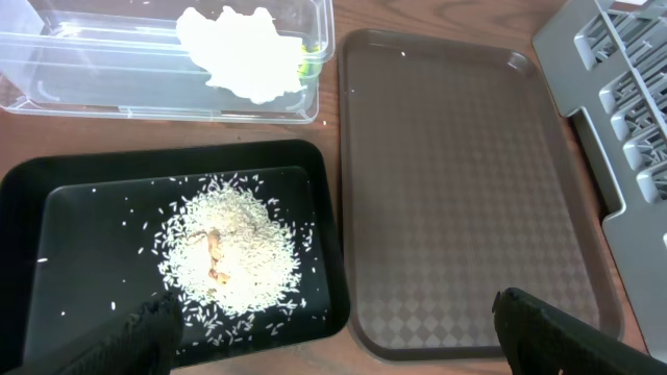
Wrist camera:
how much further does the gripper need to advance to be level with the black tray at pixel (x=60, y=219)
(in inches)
7.5 inches

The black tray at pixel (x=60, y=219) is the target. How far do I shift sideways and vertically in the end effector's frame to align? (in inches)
9.9 inches to the left, 3.5 inches down

